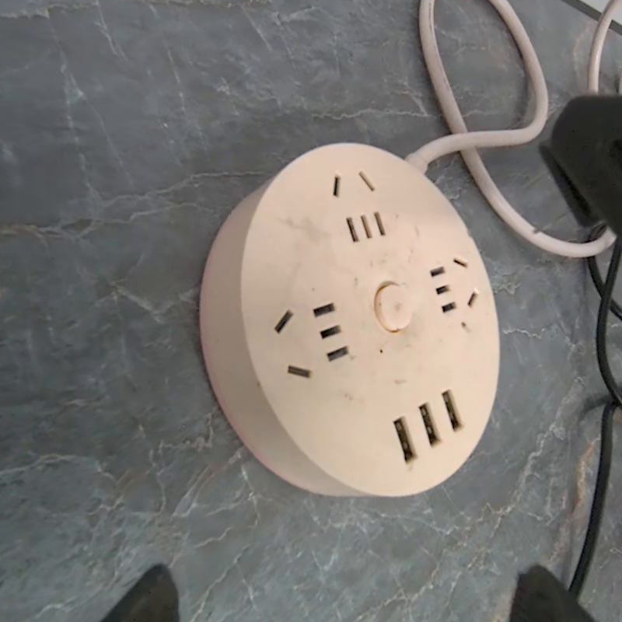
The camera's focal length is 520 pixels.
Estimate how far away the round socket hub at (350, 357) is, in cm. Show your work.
Actual size ≈ 10.3 cm
Endpoints: (350, 144), (350, 495)
Size in pixels = 495 − 144 = 351 px
Depth = focal length × actual size ÷ size in pixels = 520 × 10.3 ÷ 351 = 15.3 cm
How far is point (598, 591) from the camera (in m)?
0.250
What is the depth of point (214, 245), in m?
0.165
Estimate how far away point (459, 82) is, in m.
0.277
